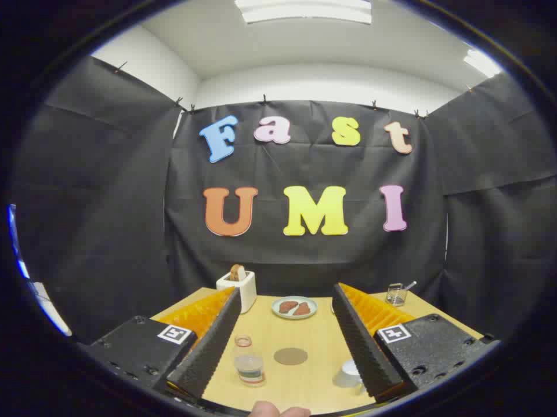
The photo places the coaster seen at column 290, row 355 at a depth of 38 cm.
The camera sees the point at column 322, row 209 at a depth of 94 cm.
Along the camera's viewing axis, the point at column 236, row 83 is 121 cm out.
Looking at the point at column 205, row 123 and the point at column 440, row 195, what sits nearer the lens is the point at column 440, row 195.
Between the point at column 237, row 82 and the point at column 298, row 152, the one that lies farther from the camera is the point at column 237, row 82.
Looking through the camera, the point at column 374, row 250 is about 86 cm away.
